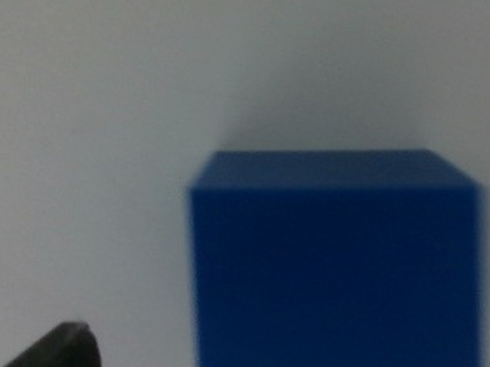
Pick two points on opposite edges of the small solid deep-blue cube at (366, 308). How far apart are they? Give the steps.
Real size ≈ 4.7 cm
Endpoints: (197, 310), (479, 308)
Size in the image = √((479 − 197)² + (310 − 308)²) = 282 px
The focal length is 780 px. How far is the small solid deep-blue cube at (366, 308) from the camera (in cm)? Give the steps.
Depth = focal length × real size ÷ size in the image = 780 × 4.7 ÷ 282 = 13.0 cm
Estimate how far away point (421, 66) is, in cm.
17.3
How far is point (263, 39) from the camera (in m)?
0.172
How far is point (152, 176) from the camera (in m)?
0.176
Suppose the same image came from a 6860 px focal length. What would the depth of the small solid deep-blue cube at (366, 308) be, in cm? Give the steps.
Depth = focal length × real size ÷ size in the image = 6860 × 4.7 ÷ 282 = 114.3 cm
